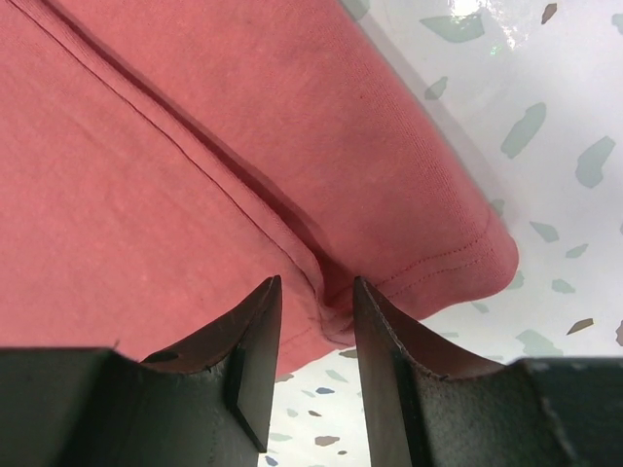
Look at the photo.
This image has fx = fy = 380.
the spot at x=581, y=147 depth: 13 centimeters.
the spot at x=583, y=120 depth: 12 centimeters.
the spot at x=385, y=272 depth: 15 centimeters.
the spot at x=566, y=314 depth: 17 centimeters.
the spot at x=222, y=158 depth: 15 centimeters.
